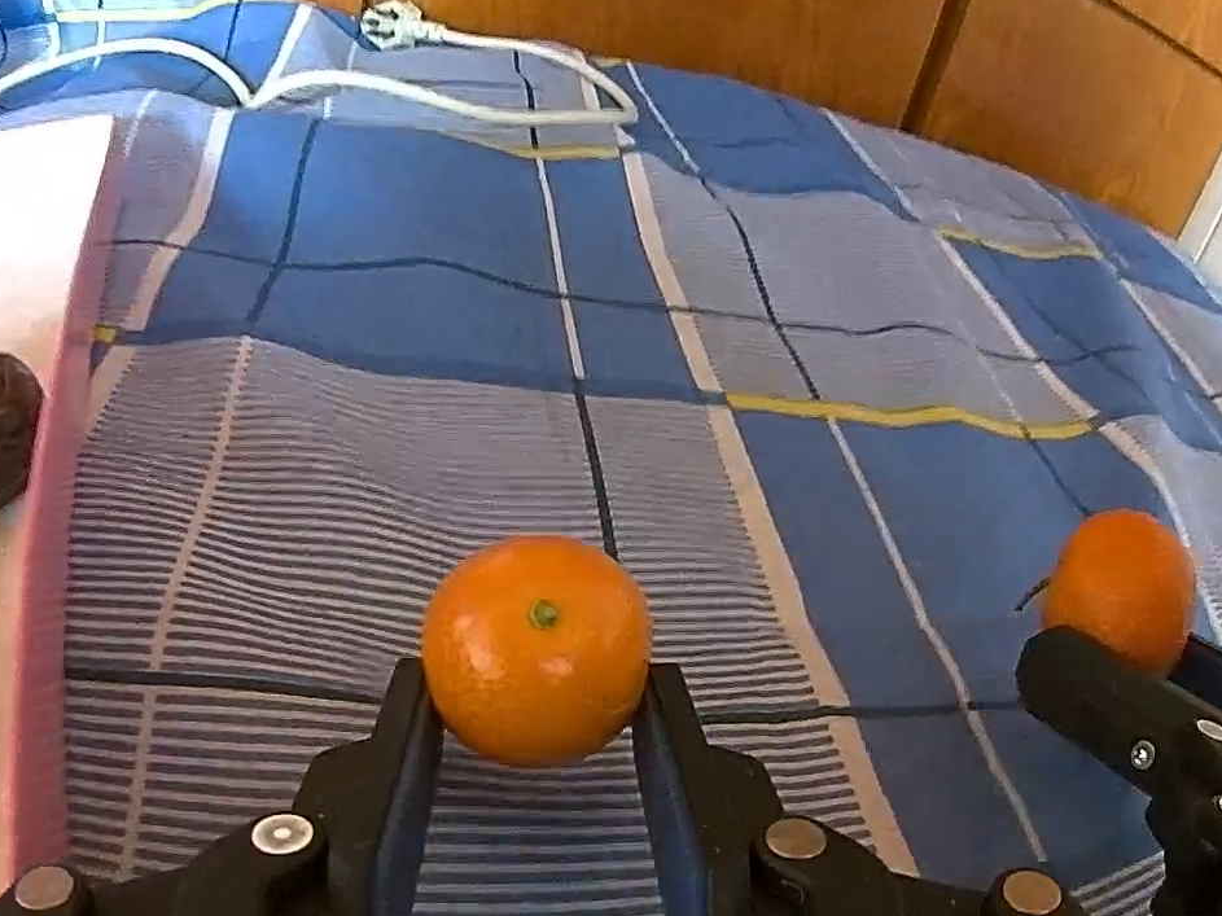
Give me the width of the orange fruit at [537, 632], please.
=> 1.2 in or so.
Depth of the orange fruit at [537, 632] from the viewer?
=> Maybe 3.9 in.
